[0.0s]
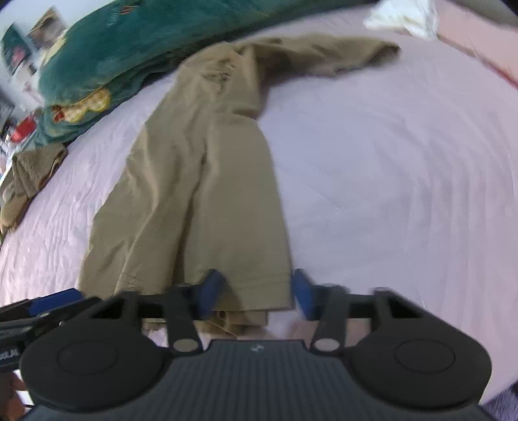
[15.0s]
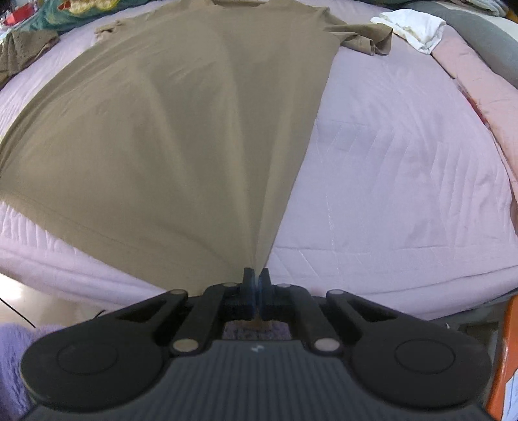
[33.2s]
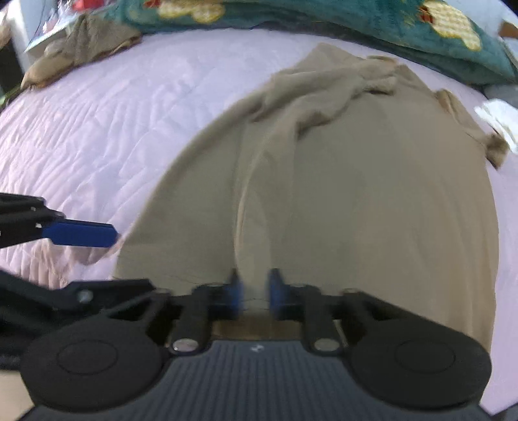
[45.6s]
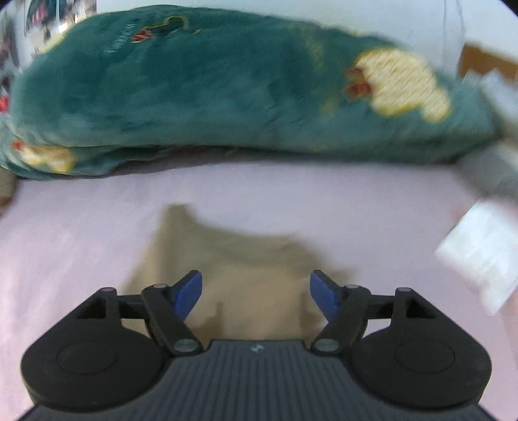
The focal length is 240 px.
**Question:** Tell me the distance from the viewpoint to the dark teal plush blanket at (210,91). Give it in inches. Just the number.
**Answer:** 14.6

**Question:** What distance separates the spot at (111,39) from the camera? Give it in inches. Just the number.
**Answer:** 14.0

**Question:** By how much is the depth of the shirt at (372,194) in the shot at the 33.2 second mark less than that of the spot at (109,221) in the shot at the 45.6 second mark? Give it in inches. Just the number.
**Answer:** 6.6

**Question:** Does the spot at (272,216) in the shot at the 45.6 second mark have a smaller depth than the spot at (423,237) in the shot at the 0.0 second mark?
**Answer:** nope

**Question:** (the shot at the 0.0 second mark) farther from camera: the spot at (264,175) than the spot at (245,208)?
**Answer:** yep

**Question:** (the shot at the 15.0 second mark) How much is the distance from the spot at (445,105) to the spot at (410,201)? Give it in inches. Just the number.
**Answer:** 9.3

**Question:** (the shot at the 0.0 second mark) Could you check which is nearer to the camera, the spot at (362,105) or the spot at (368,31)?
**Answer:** spot at (362,105)

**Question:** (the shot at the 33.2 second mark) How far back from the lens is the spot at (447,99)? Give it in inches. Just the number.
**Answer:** 12.5

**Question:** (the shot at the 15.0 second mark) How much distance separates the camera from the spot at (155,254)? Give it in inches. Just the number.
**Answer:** 6.2

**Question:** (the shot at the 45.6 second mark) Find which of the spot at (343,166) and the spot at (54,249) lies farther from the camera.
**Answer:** spot at (343,166)

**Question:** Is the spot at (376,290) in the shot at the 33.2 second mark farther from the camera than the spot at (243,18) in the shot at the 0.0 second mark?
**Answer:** nope

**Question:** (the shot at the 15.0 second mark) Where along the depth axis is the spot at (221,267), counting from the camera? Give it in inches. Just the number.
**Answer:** 6.1

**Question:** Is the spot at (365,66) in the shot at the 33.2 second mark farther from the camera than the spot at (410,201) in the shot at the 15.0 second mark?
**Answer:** yep

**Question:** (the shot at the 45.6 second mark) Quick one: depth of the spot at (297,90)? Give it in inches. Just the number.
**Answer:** 15.2

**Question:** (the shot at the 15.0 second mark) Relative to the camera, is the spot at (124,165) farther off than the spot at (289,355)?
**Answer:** yep

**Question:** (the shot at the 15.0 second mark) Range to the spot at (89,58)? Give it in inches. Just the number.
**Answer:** 11.6

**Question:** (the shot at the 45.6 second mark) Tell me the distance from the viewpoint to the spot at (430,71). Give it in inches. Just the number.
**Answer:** 13.6

